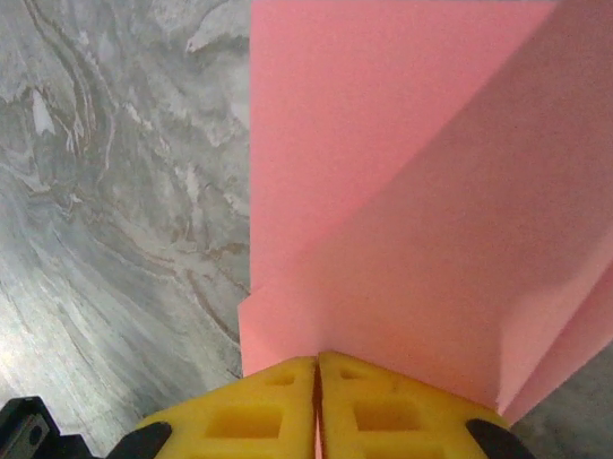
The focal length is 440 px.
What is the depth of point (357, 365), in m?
0.08
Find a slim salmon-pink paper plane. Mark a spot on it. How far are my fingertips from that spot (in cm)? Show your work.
Where the fingertips would meet: at (320, 374), depth: about 9.3 cm
Slim salmon-pink paper plane: at (464, 161), depth: about 6.1 cm
Forward = object depth - fingertip depth = 6.1 - 9.3 = -3.2 cm
Right of the fingertips: about 2.0 cm
Down from the fingertips: about -4.2 cm
Straight-line distance = sqrt(forward^2 + right^2 + down^2) = sqrt((-3.2)^2 + 2.0^2 + (-4.2)^2) = 5.6 cm
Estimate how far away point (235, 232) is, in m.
0.11
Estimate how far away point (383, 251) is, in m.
0.07
